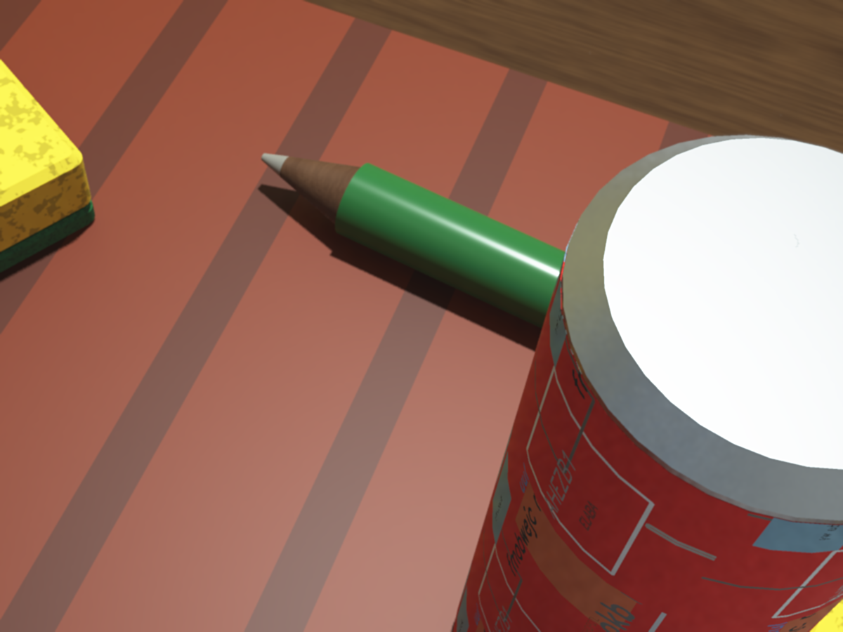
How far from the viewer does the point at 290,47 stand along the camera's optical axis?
34.0cm

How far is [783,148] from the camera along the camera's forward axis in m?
0.154

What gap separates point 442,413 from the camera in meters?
0.283

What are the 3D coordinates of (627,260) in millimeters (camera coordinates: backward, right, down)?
(-142, 23, -6)

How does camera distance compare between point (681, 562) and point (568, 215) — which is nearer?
point (681, 562)

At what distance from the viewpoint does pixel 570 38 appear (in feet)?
4.044

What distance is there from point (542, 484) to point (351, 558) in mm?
108

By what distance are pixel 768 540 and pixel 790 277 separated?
0.098 ft

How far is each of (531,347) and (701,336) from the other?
156mm

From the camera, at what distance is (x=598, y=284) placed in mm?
141

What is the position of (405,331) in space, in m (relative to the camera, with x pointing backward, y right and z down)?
(-0.294, -0.004, 0.004)

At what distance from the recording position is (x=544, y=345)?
0.155m

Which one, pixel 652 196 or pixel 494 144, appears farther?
pixel 494 144

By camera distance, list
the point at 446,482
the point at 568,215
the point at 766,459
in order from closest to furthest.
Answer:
the point at 766,459 → the point at 446,482 → the point at 568,215

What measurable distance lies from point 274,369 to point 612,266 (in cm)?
15.5

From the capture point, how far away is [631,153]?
329 mm

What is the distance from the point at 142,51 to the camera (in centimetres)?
33.5

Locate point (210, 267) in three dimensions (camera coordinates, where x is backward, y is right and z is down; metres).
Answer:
(-0.299, -0.050, -0.012)

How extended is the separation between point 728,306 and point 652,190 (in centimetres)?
1.8

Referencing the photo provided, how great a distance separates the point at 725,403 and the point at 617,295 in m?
0.017

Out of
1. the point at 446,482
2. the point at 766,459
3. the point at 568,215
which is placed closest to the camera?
the point at 766,459

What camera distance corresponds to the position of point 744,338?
138 millimetres

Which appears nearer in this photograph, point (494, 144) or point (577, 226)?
point (577, 226)
